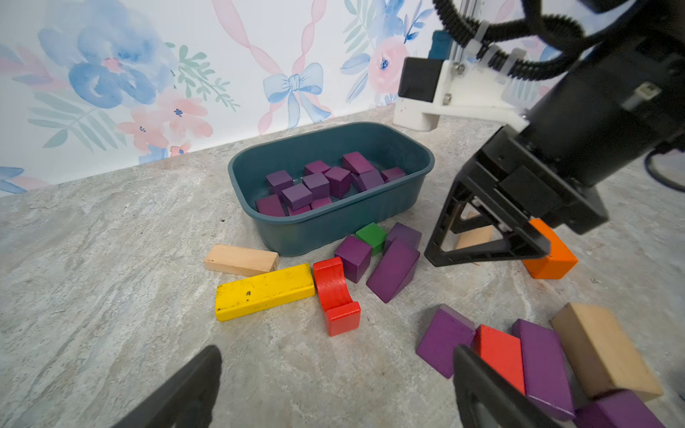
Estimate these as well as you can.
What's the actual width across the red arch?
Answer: Roughly 2.8 cm.
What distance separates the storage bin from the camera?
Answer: Roughly 25.7 cm.
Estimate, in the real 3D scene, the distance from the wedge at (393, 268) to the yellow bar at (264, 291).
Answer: Roughly 12.4 cm in a straight line.
